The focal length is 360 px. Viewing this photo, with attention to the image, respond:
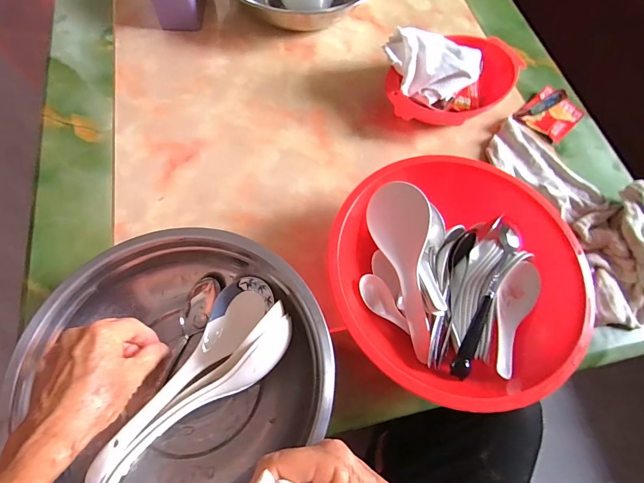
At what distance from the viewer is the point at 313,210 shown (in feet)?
1.446

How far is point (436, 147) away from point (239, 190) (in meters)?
0.274

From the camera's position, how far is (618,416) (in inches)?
38.40

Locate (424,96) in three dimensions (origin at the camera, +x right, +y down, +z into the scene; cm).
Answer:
(14.1, -20.0, 49.2)

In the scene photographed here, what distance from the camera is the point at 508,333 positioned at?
365 millimetres

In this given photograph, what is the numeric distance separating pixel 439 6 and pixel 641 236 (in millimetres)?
481

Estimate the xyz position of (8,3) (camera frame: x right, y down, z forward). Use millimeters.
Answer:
(-1284, -972, 1428)

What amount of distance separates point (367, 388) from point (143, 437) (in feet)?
0.684

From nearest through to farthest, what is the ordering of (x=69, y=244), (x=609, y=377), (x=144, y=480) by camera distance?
(x=144, y=480) → (x=69, y=244) → (x=609, y=377)

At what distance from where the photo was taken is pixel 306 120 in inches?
19.83

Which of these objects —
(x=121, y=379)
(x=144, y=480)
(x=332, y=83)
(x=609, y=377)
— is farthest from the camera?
(x=609, y=377)

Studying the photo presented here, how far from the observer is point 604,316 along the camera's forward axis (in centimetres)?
39.6

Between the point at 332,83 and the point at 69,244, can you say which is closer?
the point at 69,244

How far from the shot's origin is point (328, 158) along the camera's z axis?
1.570ft

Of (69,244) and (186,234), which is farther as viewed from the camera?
(69,244)

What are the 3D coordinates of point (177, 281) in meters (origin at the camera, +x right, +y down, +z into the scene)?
(-0.164, 0.045, 0.402)

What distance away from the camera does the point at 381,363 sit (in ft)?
1.009

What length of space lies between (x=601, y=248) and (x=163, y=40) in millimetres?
673

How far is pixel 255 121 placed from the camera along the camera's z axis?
1.613 ft

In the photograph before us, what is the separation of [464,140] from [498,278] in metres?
0.225

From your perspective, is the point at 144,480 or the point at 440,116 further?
the point at 440,116

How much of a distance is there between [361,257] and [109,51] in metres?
0.495

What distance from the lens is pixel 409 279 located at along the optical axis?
362mm
